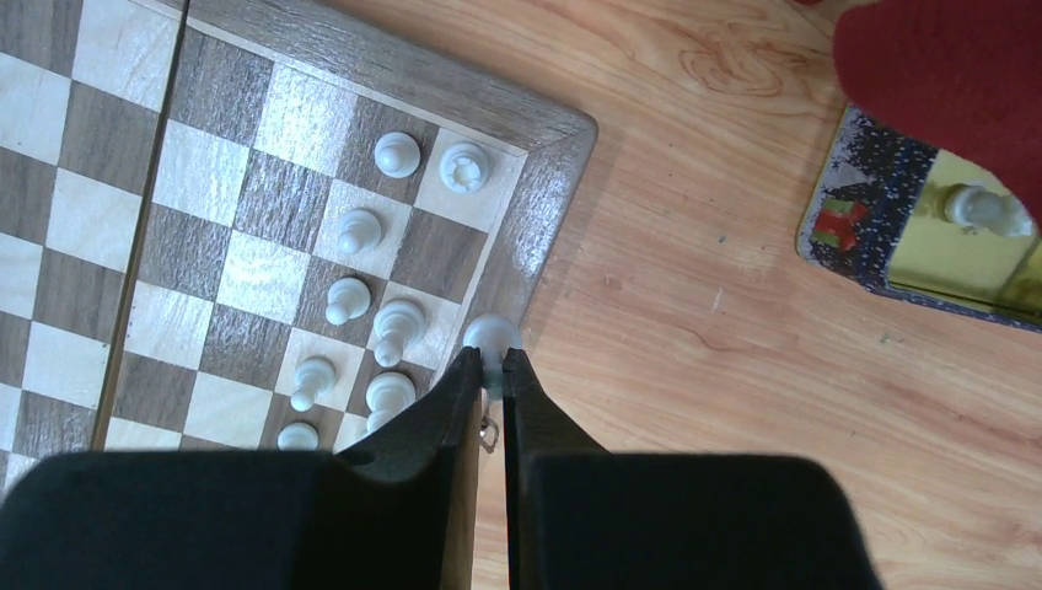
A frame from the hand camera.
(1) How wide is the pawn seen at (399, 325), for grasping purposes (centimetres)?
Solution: 1.6cm
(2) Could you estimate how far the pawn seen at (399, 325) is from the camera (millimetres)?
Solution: 201mm
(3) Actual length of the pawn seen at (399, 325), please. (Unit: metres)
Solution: 0.024m
